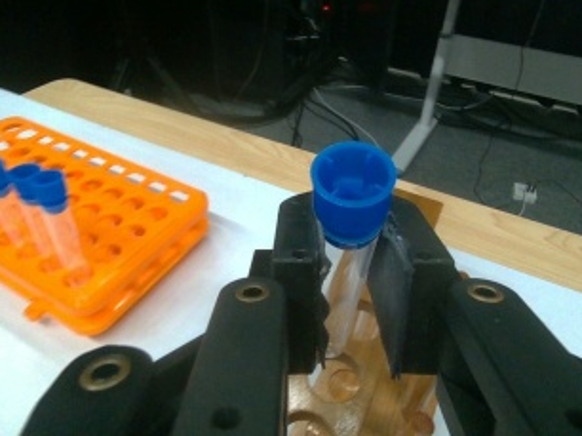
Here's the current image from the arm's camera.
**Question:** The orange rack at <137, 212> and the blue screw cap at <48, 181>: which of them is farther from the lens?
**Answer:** the orange rack

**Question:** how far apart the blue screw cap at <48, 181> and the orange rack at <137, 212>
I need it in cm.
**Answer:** 9.0 centimeters

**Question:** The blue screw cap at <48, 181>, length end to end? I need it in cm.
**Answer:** 2.2 centimeters

